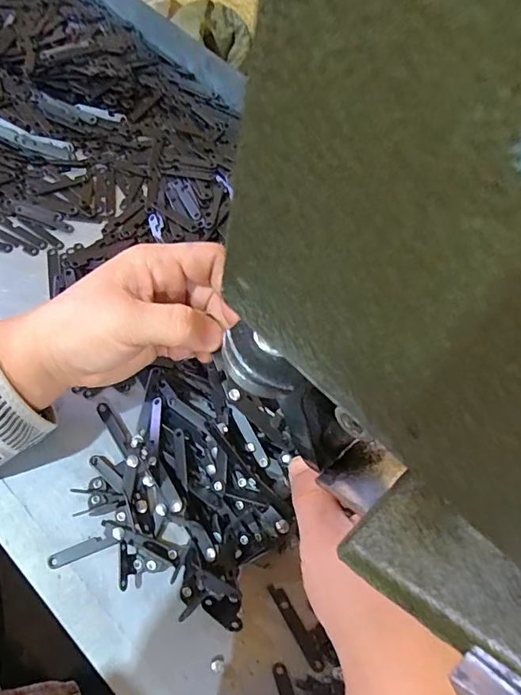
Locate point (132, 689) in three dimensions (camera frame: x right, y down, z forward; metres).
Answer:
(-0.075, 0.200, 0.251)

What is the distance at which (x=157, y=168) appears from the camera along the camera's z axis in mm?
435

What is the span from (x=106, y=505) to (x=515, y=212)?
0.30 meters

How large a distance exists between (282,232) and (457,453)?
0.04m

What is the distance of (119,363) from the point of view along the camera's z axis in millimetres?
249

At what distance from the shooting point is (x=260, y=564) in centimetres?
29.7

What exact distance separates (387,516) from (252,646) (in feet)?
0.59

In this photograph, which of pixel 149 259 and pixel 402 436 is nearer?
pixel 402 436

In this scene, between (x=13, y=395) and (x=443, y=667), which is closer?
(x=443, y=667)

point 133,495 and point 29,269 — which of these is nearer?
point 133,495

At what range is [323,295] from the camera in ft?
0.26

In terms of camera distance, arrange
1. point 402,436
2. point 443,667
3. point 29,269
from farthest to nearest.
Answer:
point 29,269
point 443,667
point 402,436

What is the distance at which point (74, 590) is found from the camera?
0.27 metres

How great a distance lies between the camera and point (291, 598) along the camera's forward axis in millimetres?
291

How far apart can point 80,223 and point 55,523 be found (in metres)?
0.25

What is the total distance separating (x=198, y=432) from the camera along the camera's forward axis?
31.9 cm

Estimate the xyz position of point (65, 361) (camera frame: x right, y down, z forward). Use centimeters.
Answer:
(-10.5, 0.8, 24.2)

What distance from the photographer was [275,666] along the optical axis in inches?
10.66

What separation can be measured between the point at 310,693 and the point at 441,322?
28.8 centimetres

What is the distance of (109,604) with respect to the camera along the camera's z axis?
0.27m

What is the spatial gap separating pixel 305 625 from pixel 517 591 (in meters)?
0.20

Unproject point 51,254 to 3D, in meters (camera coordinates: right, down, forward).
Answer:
(-0.176, -0.075, 0.382)

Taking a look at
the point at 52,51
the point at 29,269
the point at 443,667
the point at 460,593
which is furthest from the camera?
the point at 52,51
